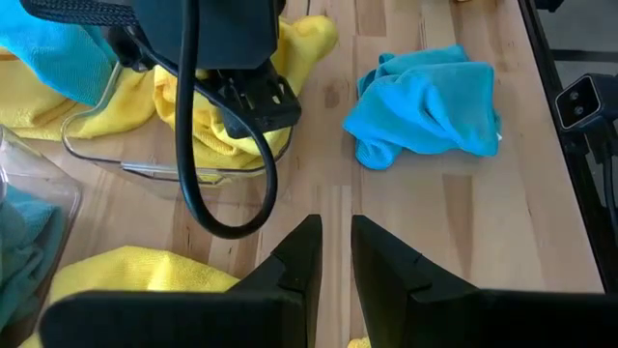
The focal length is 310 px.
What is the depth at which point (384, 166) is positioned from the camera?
31.8 centimetres

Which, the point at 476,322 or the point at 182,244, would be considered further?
the point at 182,244

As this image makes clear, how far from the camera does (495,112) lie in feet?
1.069

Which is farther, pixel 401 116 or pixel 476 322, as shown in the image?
pixel 401 116

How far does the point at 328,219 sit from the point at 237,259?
0.308 ft

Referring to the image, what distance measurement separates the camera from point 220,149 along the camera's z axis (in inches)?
11.34

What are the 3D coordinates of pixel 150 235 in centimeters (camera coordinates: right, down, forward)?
(-15.5, 5.6, 30.0)

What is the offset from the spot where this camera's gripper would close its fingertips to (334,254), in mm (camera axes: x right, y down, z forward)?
(11, 53, 181)

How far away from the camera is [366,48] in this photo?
39.3 centimetres

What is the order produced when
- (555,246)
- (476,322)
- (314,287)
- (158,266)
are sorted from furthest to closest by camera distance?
(555,246), (158,266), (314,287), (476,322)

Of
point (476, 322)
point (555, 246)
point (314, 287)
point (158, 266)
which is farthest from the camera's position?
point (555, 246)

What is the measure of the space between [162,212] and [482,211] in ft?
1.036

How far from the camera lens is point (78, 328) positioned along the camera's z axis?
1.38 inches

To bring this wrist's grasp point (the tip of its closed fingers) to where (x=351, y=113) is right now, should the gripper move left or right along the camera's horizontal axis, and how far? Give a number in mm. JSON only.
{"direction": "right", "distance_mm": 29}

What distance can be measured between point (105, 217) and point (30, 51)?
0.174 m

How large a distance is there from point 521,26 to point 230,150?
1.349 feet

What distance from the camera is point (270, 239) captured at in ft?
0.976

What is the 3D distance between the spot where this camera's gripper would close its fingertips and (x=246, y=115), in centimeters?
12.4

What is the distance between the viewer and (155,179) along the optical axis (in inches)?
12.73

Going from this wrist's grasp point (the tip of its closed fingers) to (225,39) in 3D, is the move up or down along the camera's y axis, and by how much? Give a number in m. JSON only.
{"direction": "up", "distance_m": 0.080}

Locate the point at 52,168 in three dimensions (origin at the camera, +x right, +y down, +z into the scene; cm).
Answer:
(-27.5, -0.9, 32.9)

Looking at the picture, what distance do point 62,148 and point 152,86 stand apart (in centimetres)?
11.7

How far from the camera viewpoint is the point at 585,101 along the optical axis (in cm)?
31.0

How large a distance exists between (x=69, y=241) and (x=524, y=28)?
1.920 feet

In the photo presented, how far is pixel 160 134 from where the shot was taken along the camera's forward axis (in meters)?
0.345

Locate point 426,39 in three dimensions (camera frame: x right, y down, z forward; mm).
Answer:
(148, -177, 400)

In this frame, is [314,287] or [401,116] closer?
[314,287]
